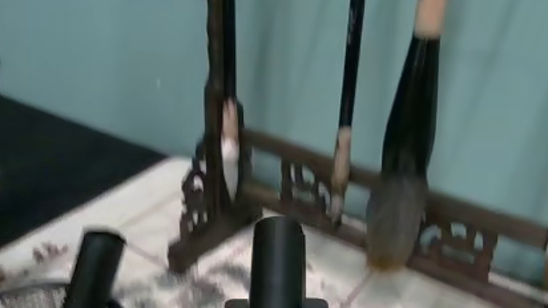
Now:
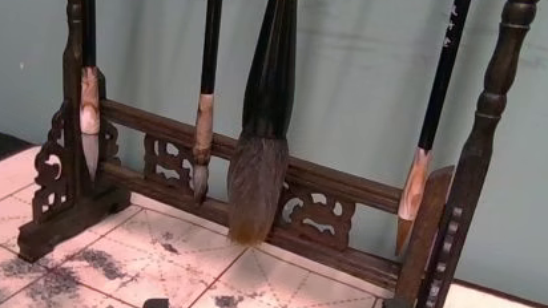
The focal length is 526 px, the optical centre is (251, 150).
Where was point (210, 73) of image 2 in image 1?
[349, 113]
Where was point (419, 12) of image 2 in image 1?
out of view
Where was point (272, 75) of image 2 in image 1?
[413, 115]
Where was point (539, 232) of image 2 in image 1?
out of view
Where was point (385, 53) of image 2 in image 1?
[525, 72]
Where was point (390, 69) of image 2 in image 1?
[531, 88]
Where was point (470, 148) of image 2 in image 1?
out of view
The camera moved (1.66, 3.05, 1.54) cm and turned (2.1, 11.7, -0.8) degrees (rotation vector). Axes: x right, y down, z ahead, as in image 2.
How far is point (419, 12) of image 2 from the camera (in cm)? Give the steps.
Same point in image 1: out of view, so can't triangulate
Estimated depth ≈ 34.5 cm
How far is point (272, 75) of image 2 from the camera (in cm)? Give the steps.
Same point in image 1: (413, 115)
Lens distortion: small
With the camera's turn undone = (413, 115) rotated by (-2.1, -11.7, 0.8) degrees = (301, 137)
Disparity in y = 137 - 75 = 62 px
Pixels from centre = 137 - 150 = -13 px
Depth = (focal length * move down - pixels from centre * move ahead) / disparity = (526 * 3.05 - (-13) * 1.54) / 62 = (1604.3 - (-20.02)) / 62 = 1624.32 / 62 = 26.2 cm
